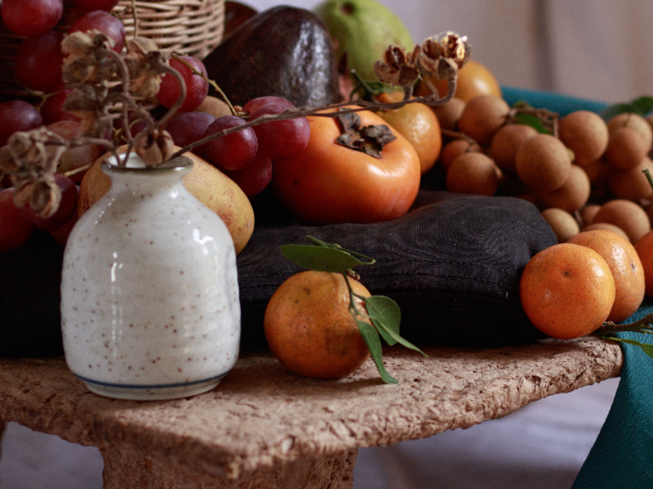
In the real world, how wide is the white ceramic vase at (149, 288)?
66 millimetres

Which is at less depth: the yellow pear at (196, 185) or the avocado at (277, 60)?
the yellow pear

How long is the white ceramic vase at (149, 288) please?
94 millimetres

Please estimate how far the yellow pear at (196, 185) lies from the avocado at (277, 60).
169 millimetres

